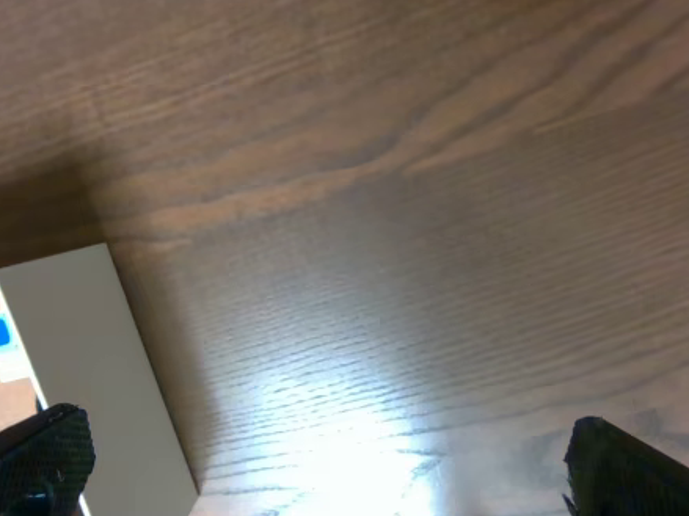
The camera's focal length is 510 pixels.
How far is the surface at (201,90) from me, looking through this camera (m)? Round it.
It's roughly 0.31 meters from the lens.
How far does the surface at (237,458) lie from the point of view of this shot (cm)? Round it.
34 centimeters, roughly.
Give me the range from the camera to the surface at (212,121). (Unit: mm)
The camera is 308 millimeters from the surface at (212,121).
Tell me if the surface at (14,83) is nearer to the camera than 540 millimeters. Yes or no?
yes
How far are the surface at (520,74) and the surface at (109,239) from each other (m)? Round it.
About 0.27 meters.
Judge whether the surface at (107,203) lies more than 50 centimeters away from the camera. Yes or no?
no
